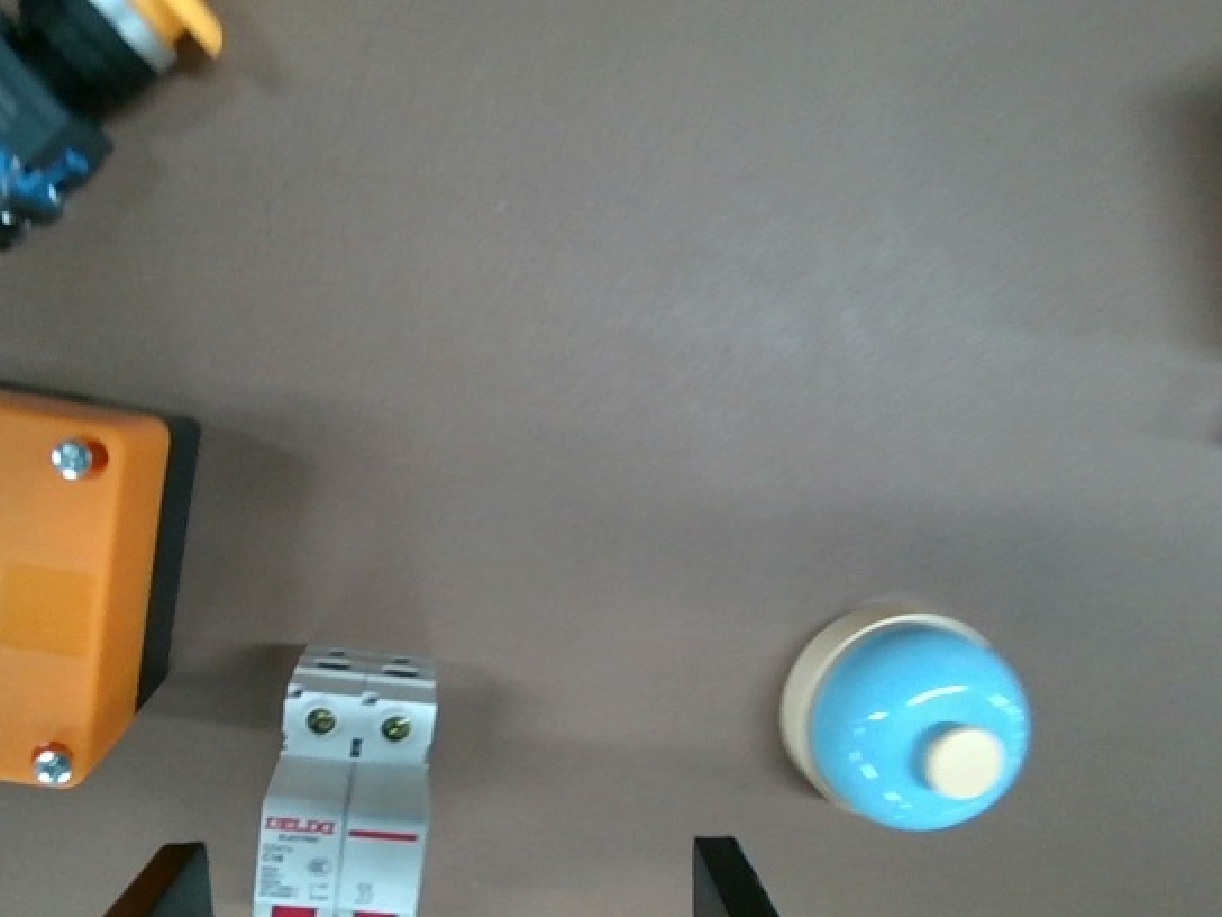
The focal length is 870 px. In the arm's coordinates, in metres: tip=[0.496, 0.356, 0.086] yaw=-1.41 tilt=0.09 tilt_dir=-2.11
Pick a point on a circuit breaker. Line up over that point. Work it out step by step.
Circuit breaker: at (340, 830)
Spot straight below the gripper: (447, 699)
Error right in the picture ≈ -0.023 m
Error up in the picture ≈ -0.005 m
Picture right, in the arm's axes = (cos(yaw), sin(yaw)) = (cos(-1.41), sin(-1.41)) = (0.160, -0.987)
Picture up, in the arm's axes = (-sin(yaw), cos(yaw)) = (0.987, 0.160)
Move = error right × picture right + error up × picture up = -0.023 × (0.160, -0.987) + (-0.005) × (0.987, 0.160) = (-0.009, 0.022) m
New position = tip + move = (0.496, 0.356) + (-0.009, 0.022) = (0.487, 0.378) m
Length of the move = √((-0.009)² + 0.022²) = 0.024 m
Lined up before the move (within 0.02 m)? 0.024 ≥ 0.02, so no
